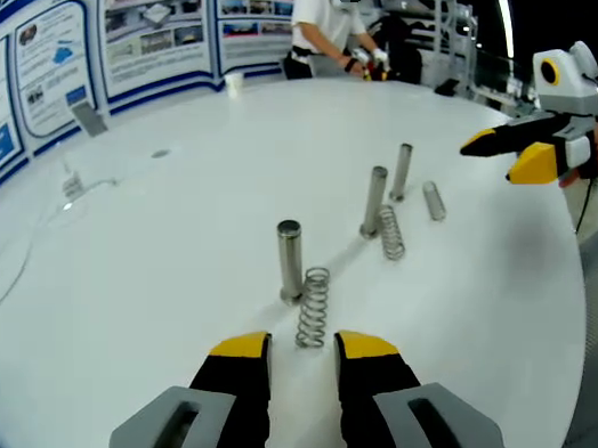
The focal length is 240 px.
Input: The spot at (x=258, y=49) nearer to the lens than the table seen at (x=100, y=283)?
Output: No.
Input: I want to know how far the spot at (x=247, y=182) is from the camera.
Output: Roughly 26.4 centimetres.
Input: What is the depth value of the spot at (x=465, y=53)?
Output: Approximately 198.3 centimetres.
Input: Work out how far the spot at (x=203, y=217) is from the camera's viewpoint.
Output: The spot at (x=203, y=217) sits about 21.8 centimetres away.
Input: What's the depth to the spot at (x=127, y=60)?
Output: Approximately 118.7 centimetres.
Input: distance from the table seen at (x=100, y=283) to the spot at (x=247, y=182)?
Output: Around 18.6 centimetres, point to point.
